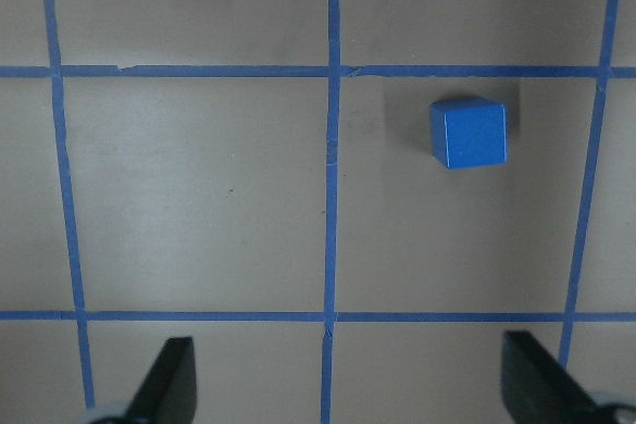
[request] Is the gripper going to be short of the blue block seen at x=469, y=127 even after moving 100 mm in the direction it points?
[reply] yes
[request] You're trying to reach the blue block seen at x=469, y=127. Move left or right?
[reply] For the blue block seen at x=469, y=127, it's right.
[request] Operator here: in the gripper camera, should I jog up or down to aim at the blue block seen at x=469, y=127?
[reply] It has to go up to point at the blue block seen at x=469, y=127.
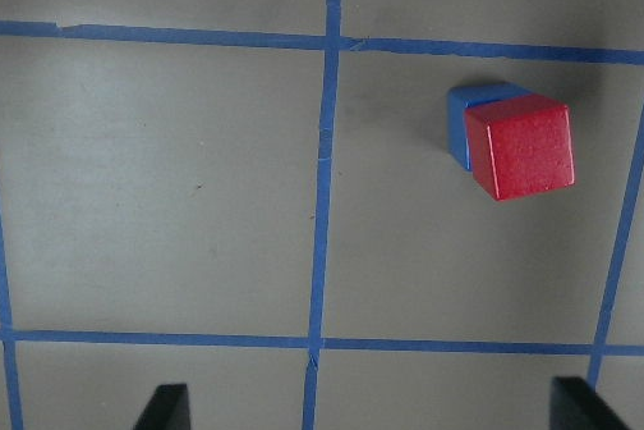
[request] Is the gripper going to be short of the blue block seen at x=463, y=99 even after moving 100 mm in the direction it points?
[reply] yes
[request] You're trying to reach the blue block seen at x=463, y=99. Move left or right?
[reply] For the blue block seen at x=463, y=99, it's right.
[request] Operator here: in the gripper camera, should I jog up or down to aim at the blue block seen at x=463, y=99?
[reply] It has to go up to point at the blue block seen at x=463, y=99.
